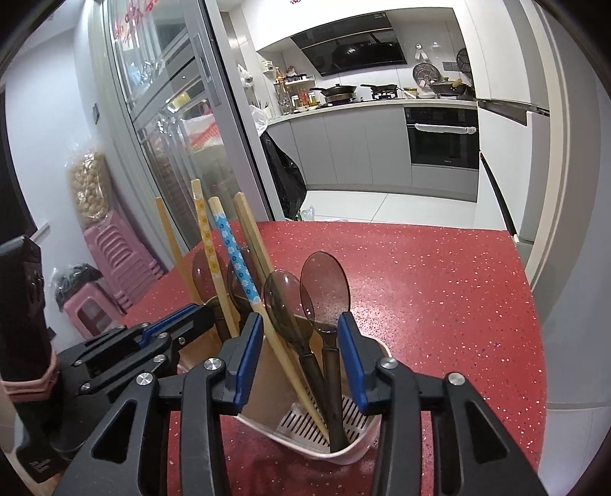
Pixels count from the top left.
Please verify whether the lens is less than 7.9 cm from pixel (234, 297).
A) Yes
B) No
B
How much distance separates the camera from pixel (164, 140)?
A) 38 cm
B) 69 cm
B
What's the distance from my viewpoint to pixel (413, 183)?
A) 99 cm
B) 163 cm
B
